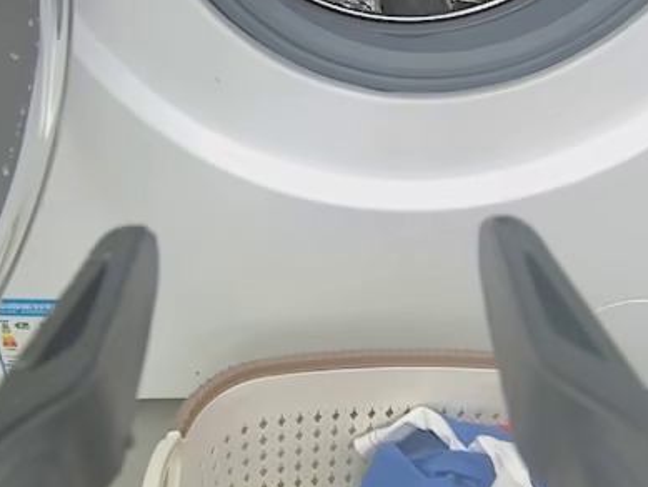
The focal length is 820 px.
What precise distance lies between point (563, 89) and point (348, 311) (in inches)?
8.81

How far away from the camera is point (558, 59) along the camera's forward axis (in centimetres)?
50.2

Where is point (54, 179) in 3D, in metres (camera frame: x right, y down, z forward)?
(-0.170, -0.041, 0.523)

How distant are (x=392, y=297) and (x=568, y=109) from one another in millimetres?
186

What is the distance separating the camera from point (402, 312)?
2.027 feet

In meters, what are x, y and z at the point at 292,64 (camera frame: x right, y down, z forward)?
(-0.020, -0.110, 0.501)

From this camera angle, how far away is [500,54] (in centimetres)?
49.7

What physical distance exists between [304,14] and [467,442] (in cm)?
29.9

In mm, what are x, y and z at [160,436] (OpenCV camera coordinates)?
(-130, 152, 669)

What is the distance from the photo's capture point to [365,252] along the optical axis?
0.577 m

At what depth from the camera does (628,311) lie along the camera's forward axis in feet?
2.061

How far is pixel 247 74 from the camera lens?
501mm

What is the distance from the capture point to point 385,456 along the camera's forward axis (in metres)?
0.566

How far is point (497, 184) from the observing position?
551 millimetres

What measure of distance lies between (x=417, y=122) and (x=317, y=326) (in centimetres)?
18.2

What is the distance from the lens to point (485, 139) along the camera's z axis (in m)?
0.537
